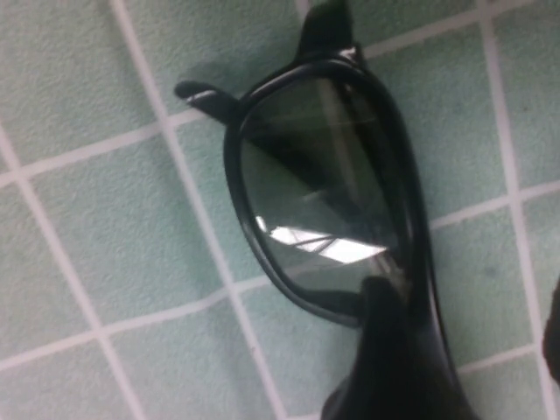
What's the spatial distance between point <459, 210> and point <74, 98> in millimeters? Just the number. 103
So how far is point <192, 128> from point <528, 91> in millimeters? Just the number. 85
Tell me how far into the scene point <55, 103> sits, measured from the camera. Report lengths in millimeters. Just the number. 129
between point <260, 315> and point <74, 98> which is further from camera point <260, 315>
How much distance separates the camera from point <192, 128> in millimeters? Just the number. 133
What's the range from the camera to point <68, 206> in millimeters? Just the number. 138
